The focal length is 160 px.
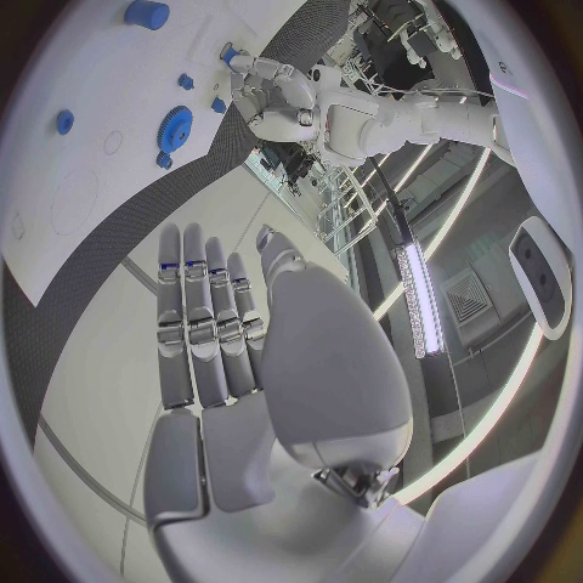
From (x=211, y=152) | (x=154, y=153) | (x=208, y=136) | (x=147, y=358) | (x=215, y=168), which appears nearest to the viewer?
(x=154, y=153)

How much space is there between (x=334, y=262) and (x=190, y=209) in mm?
1365

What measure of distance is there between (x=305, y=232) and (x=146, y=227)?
133.4cm

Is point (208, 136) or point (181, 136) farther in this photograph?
point (208, 136)

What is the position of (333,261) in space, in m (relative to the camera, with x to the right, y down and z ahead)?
(0.485, -0.244, 1.634)

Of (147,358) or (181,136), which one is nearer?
(181,136)

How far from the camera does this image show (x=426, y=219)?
2.479 m

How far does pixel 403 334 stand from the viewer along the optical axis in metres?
2.181

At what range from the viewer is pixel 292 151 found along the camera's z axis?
6.057 ft

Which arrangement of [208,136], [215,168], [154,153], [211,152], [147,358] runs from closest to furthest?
[154,153], [208,136], [211,152], [215,168], [147,358]

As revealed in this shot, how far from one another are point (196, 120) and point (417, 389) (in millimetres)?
2846

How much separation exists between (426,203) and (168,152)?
422.1cm

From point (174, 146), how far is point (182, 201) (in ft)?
0.843

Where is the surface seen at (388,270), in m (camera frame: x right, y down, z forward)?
(1.857, -0.311, 2.655)

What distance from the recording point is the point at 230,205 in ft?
3.857

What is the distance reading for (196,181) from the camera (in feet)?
1.280

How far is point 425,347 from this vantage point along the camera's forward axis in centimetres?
44.7

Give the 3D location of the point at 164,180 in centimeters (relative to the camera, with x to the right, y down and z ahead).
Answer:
(-24.0, -17.6, 24.5)

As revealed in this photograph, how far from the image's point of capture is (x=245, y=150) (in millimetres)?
595

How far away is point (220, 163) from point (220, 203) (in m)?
0.760

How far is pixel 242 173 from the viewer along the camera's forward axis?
1197 mm

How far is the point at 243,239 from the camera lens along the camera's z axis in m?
1.249

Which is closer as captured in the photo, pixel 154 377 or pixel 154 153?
pixel 154 153
